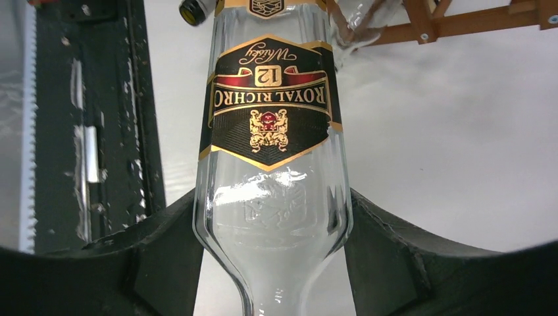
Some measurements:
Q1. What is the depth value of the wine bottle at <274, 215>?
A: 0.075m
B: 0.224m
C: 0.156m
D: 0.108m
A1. D: 0.108m

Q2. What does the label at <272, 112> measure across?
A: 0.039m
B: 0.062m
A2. B: 0.062m

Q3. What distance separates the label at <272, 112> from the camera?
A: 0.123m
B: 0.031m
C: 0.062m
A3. A: 0.123m

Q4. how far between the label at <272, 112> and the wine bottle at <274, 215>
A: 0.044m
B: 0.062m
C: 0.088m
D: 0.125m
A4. A: 0.044m

